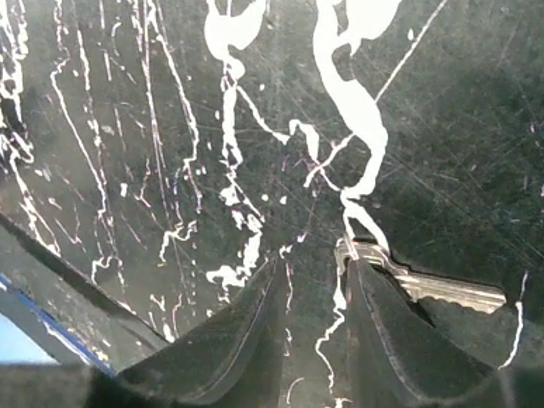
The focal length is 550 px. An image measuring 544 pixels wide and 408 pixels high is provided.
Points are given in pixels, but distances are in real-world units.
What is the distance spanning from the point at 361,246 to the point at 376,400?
0.076m

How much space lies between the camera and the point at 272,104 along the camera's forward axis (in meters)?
0.163

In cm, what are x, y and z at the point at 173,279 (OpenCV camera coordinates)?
(-4.5, 3.4, 25.8)

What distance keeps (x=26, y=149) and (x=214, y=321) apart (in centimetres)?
23.3

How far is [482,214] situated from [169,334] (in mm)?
201

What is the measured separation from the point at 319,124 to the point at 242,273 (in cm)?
8.5

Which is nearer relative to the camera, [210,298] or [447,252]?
[447,252]

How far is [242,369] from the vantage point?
0.082m

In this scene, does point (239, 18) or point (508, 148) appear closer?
point (508, 148)

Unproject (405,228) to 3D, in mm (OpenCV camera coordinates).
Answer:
(37, 7, 151)

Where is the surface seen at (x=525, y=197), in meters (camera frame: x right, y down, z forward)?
(0.059, -0.001, 0.123)

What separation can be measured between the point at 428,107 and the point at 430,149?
0.036ft

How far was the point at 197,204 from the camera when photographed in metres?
0.215

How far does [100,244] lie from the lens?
293 millimetres

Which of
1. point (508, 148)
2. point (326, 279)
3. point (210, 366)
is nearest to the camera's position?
point (210, 366)

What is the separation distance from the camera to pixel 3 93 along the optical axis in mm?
281

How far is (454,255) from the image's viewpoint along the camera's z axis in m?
0.144

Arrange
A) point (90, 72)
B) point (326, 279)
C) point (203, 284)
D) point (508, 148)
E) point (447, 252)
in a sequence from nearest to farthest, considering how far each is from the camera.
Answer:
point (508, 148) < point (447, 252) < point (326, 279) < point (90, 72) < point (203, 284)

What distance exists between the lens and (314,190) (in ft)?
0.553

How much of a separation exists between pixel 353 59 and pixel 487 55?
0.114 ft

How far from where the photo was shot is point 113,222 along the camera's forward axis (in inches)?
10.69

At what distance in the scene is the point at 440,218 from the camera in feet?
0.465

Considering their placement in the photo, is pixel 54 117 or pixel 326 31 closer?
pixel 326 31
